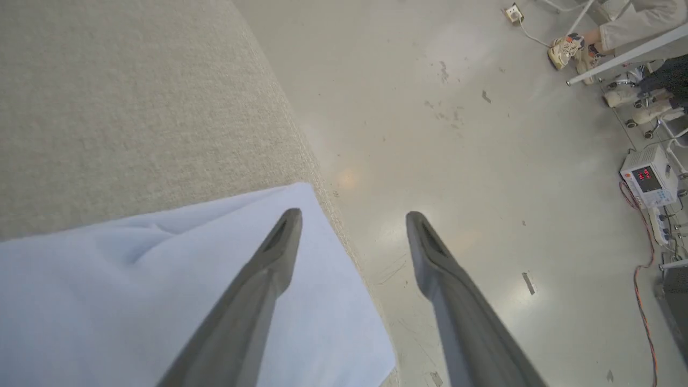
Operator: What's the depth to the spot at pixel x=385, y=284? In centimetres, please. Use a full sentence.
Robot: The spot at pixel x=385, y=284 has a depth from the camera of 49.5 centimetres.
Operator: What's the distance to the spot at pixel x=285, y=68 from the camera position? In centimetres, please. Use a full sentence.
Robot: In this image, the depth of the spot at pixel x=285, y=68 is roughly 52.5 centimetres.
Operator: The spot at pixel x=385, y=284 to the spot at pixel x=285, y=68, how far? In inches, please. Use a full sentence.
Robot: distance from the spot at pixel x=385, y=284 to the spot at pixel x=285, y=68 is roughly 18.1 inches
